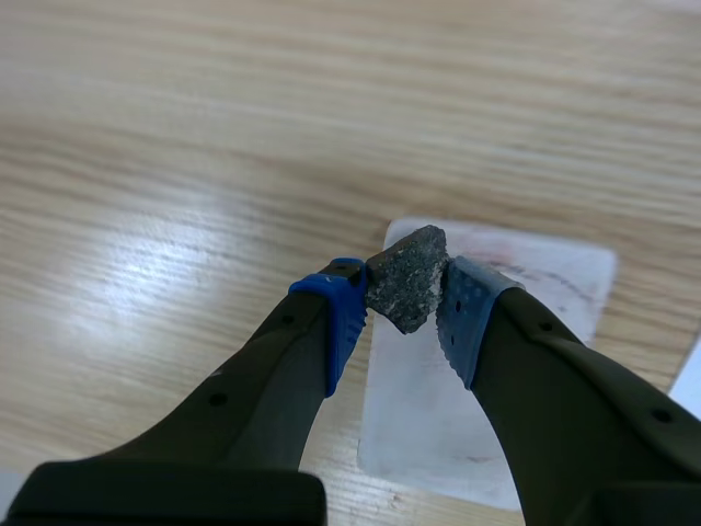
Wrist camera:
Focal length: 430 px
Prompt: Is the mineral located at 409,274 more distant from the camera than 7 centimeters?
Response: yep

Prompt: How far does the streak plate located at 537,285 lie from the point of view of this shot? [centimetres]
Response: About 13.2 centimeters from the camera.

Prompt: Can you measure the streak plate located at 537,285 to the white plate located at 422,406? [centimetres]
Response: Just about 5.7 centimeters.

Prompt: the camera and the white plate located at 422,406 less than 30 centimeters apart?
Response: yep

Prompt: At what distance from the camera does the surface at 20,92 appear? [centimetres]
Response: The camera is 14.6 centimeters from the surface at 20,92.

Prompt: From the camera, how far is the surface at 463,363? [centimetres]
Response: I'd estimate 12.4 centimeters.

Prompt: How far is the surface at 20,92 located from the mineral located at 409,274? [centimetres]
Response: approx 14.6 centimeters

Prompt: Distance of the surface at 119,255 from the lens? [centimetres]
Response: That's 16.5 centimeters.

